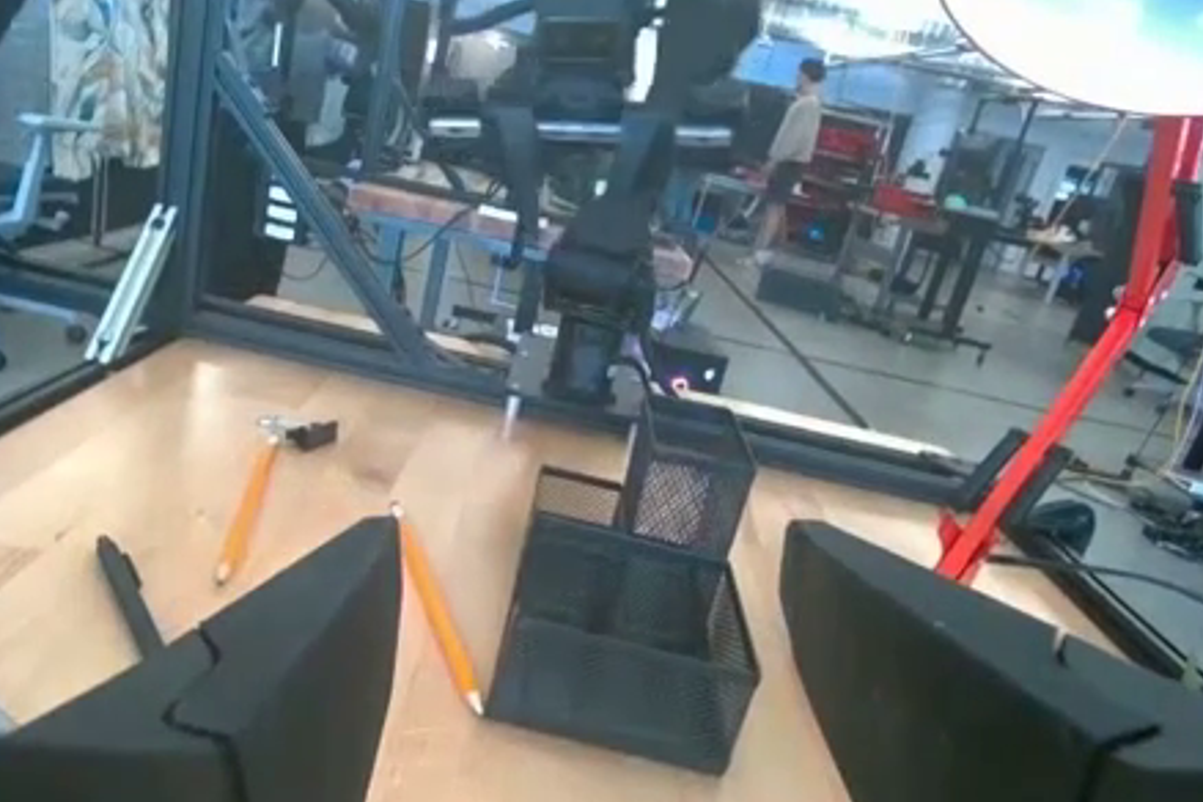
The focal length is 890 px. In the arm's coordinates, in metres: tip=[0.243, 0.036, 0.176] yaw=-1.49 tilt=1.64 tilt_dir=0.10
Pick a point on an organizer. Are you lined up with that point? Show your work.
Organizer: pixel (646, 616)
Spot straight below the gripper: below the picture
Error right in the picture: about 0.110 m
Error up in the picture: about 0.335 m
Picture right, in the arm's axes = (cos(yaw), sin(yaw)) = (cos(-1.49), sin(-1.49)) = (0.081, -0.997)
Picture up, in the arm's axes = (-sin(yaw), cos(yaw)) = (0.997, 0.081)
Move = error right * picture right + error up * picture up = 0.110 * (0.081, -0.997) + 0.335 * (0.997, 0.081) = (0.343, -0.083) m
Target = tip + move = (0.243, 0.036) + (0.343, -0.083) = (0.586, -0.047) m
Length of the move = sqrt(0.343^2 + (-0.083)^2) = 0.353 m
Lined up (within 0.02 m)? 0.353 >= 0.02, so no
